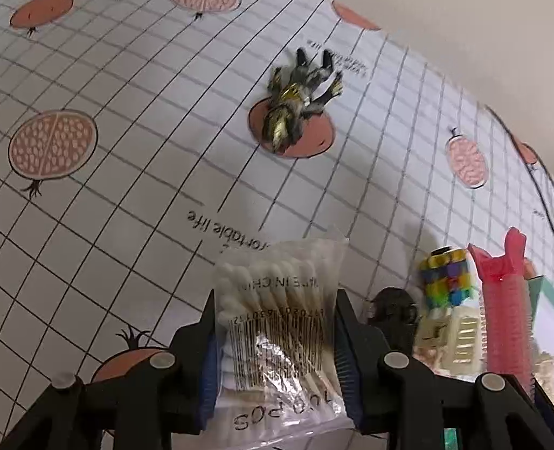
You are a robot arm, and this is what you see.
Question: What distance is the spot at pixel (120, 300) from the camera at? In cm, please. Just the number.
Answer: 17.7

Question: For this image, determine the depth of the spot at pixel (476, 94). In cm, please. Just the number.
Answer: 37.8

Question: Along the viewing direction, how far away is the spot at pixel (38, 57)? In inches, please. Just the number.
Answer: 8.1

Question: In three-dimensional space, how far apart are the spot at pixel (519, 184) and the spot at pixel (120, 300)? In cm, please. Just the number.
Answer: 43.7

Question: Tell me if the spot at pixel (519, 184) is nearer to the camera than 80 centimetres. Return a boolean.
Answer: true

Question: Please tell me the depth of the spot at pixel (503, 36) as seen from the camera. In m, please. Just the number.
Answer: 0.297

